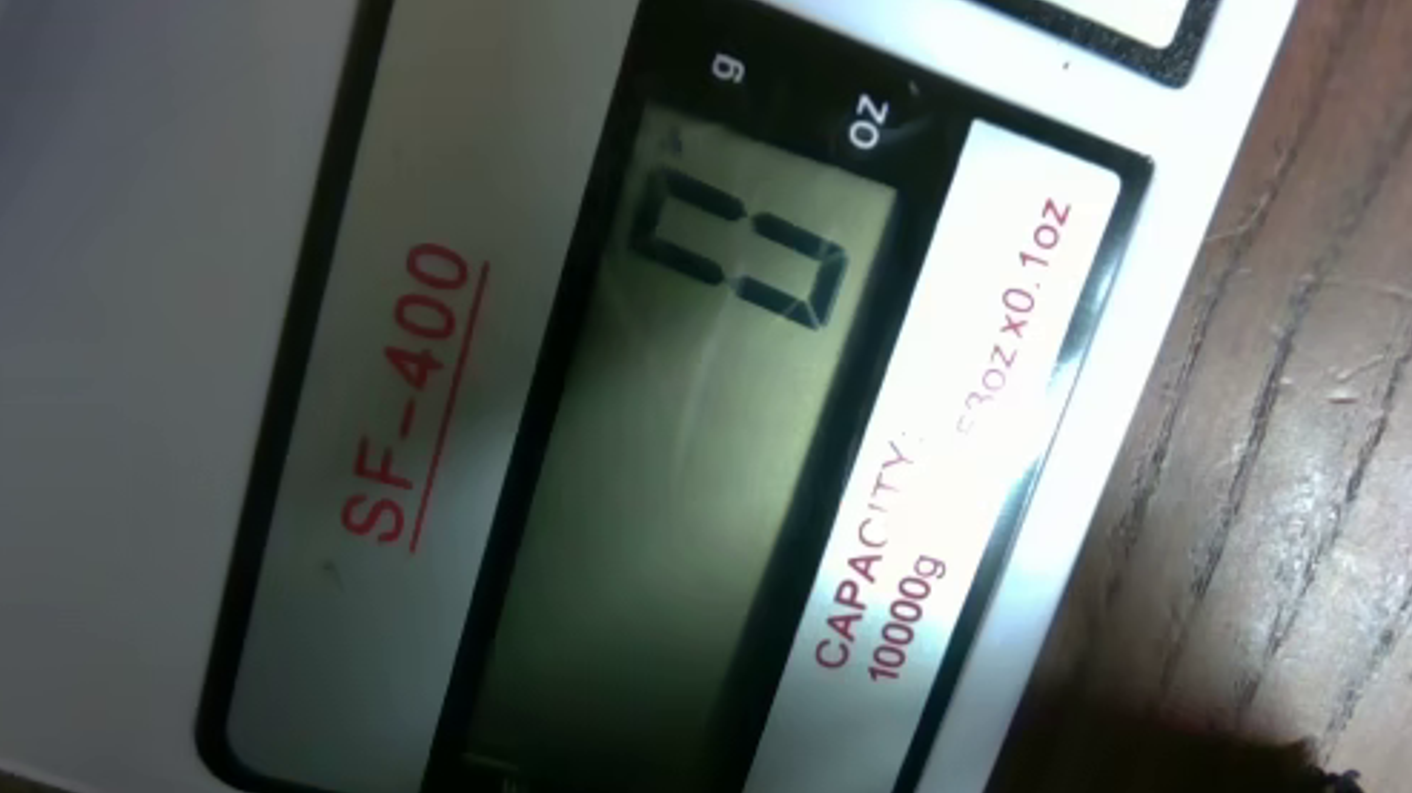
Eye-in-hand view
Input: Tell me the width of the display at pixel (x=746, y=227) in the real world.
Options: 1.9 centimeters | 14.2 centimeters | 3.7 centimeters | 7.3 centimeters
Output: 1.9 centimeters
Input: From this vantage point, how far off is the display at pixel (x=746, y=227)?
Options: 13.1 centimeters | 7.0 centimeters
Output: 7.0 centimeters
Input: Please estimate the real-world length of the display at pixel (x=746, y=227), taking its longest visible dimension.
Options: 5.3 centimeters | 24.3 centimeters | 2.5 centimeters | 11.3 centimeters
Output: 5.3 centimeters
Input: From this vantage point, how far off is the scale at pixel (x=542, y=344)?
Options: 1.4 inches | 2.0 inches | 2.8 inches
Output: 2.8 inches
